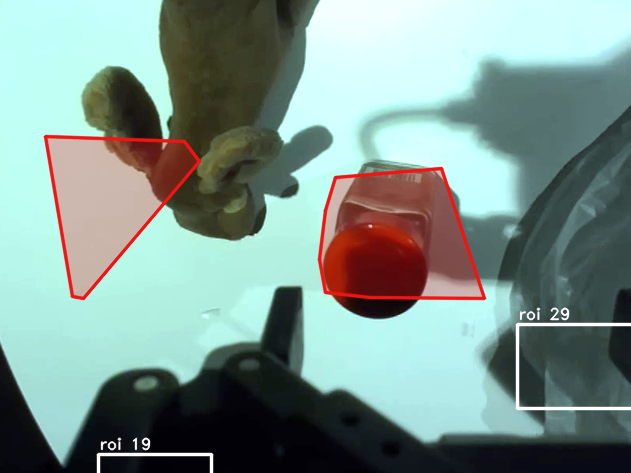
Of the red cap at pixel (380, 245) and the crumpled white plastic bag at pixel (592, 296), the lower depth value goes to the red cap.
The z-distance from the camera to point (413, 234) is 9.2 inches.
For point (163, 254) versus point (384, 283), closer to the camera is point (384, 283).
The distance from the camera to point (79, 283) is 16.2 inches.
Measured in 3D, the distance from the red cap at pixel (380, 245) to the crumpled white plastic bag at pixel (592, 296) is 5.0 inches.
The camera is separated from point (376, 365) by 15.1 inches.
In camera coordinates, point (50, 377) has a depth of 17.8 inches.
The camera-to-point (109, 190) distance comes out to 14.9 inches.
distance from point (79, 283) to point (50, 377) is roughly 3.6 inches
